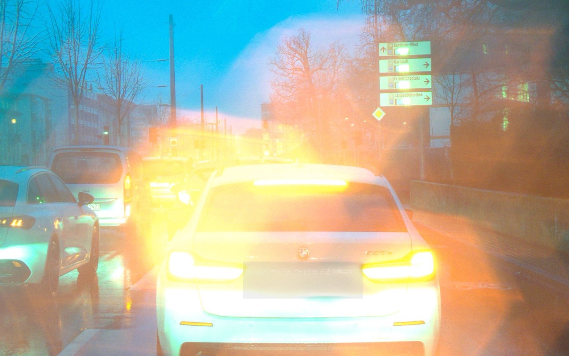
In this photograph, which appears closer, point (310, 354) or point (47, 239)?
point (310, 354)

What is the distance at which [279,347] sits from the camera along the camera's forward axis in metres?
6.06

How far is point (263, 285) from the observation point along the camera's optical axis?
609cm

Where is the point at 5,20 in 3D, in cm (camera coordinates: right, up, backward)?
(-637, 357, -2411)

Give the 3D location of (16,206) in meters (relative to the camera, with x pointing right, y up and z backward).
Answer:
(-2.69, -0.28, -10.59)

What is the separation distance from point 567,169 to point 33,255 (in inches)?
477

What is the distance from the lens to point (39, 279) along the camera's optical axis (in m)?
10.7

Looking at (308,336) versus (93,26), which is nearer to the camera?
(308,336)

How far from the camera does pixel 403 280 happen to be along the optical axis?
243 inches

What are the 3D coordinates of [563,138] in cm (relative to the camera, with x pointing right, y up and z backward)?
(546, 77, -2069)

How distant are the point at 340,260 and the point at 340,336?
0.43 meters

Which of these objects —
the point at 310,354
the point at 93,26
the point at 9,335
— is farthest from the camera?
the point at 93,26

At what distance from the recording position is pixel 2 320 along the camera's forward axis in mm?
10452

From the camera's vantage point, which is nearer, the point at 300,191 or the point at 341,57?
the point at 300,191

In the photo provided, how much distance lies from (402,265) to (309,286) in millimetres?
556

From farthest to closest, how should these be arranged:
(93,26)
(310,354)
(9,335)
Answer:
(93,26) > (9,335) > (310,354)

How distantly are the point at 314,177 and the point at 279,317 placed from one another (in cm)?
88

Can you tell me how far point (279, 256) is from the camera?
6.12 m

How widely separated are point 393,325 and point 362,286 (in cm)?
28

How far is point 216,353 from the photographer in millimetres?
6070

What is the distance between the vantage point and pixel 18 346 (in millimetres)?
10555

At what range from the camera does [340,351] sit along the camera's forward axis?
608cm

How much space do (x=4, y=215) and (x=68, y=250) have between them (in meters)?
1.31
